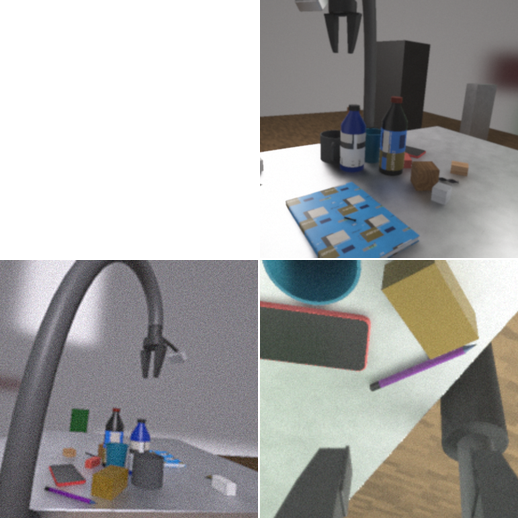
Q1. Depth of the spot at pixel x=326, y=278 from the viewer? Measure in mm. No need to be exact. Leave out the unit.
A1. 378

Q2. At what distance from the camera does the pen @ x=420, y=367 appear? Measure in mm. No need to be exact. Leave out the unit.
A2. 512

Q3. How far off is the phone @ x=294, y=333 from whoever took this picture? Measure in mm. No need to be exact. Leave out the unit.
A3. 489

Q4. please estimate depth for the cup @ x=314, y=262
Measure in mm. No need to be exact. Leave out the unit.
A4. 389

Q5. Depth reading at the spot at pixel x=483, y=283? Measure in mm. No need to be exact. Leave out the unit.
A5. 440

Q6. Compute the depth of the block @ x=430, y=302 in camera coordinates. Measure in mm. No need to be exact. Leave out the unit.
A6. 405

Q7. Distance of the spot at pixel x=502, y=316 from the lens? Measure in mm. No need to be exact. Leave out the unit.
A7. 466

